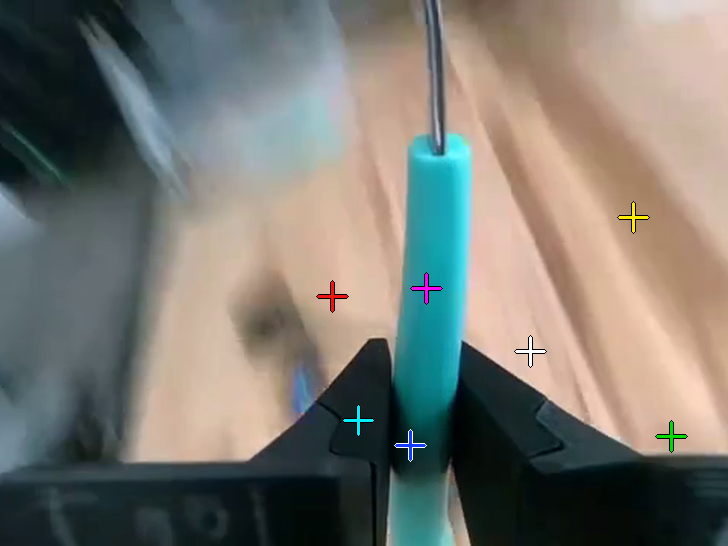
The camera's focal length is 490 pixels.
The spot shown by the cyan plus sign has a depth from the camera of 0.07 m.
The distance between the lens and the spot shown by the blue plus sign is 0.08 m.
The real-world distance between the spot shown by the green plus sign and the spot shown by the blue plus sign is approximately 0.20 m.
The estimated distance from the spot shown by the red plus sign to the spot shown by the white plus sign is 0.14 m.
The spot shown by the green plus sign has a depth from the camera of 0.22 m.
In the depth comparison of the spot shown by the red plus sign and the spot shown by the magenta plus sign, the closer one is the spot shown by the magenta plus sign.
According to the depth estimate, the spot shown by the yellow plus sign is 0.29 m from the camera.
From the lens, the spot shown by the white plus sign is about 0.27 m away.
